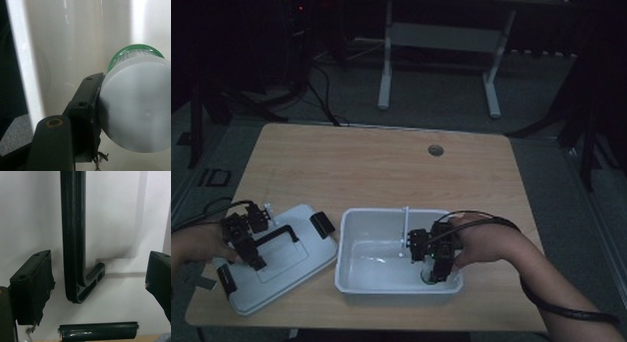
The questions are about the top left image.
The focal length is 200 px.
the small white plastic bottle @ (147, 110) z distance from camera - 0.078 m
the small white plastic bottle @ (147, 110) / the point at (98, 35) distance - 0.140 m
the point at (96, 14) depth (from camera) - 0.195 m
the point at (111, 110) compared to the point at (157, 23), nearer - The point at (111, 110)
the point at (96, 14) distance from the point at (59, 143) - 0.160 m
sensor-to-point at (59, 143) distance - 0.063 m
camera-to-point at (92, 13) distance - 0.194 m
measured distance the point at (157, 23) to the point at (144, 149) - 0.143 m
